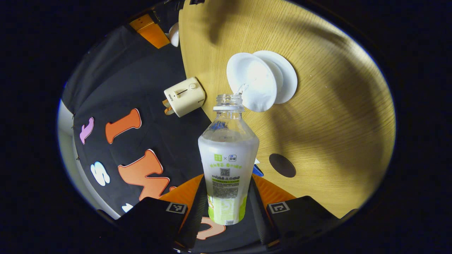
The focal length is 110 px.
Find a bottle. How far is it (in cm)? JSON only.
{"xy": [228, 141], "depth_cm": 9.0}
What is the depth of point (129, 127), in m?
0.537
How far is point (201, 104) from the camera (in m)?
0.614
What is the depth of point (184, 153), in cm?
59.0
